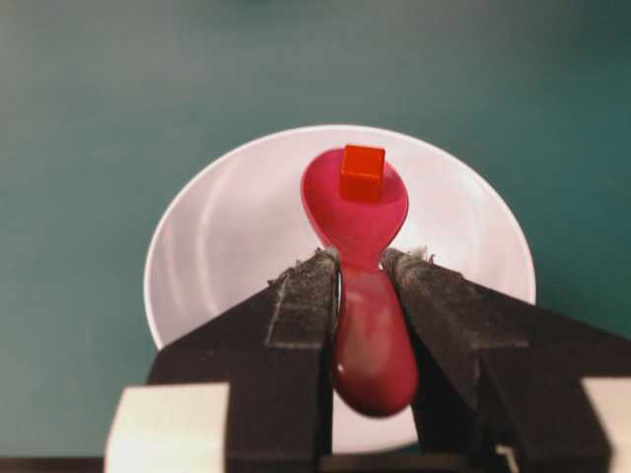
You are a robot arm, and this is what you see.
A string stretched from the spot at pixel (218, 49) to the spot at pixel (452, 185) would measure 235 millimeters.
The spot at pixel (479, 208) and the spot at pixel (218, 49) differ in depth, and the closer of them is the spot at pixel (479, 208).
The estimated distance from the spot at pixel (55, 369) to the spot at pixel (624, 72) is 403 millimeters.
